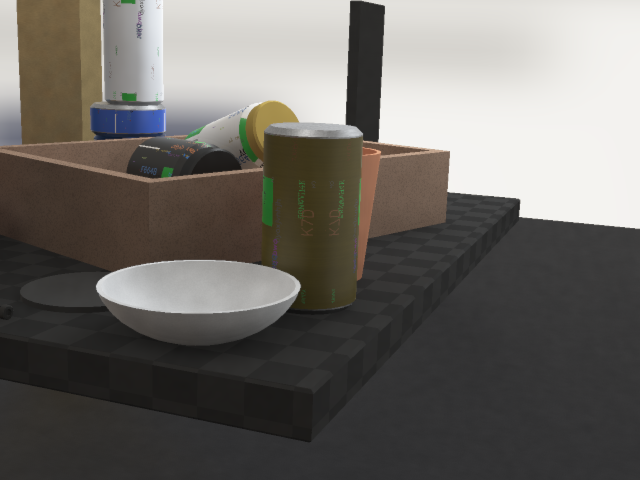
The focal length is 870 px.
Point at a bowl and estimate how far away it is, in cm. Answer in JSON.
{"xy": [198, 295], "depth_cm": 57.3}
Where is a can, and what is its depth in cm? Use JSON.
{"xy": [127, 120], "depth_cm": 95.8}
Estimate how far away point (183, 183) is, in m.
0.642
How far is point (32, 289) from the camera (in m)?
0.596
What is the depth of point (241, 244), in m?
0.696
